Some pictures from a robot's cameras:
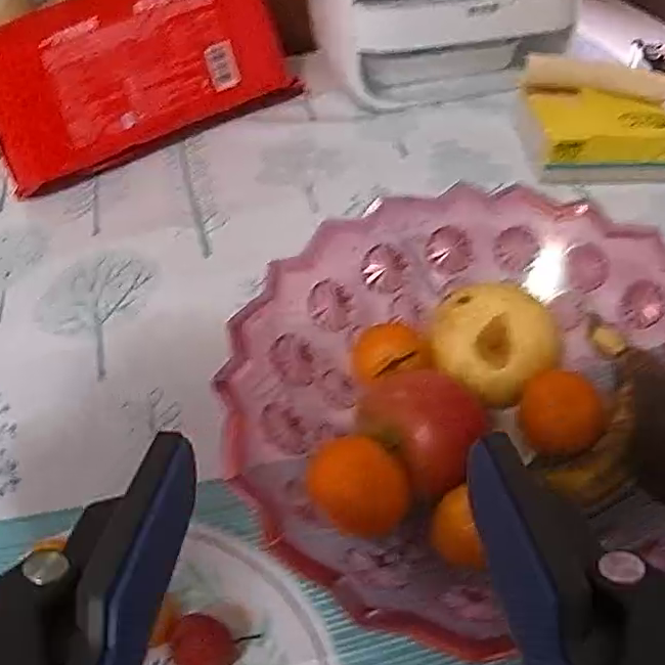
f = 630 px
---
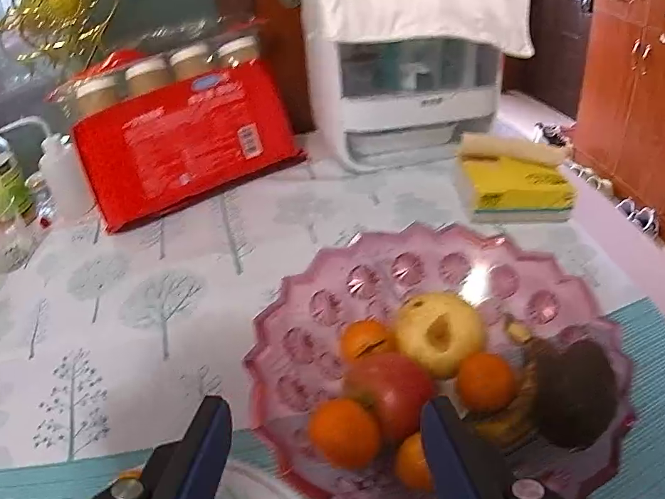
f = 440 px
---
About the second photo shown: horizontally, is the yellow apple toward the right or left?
right

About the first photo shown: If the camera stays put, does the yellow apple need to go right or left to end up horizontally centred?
left

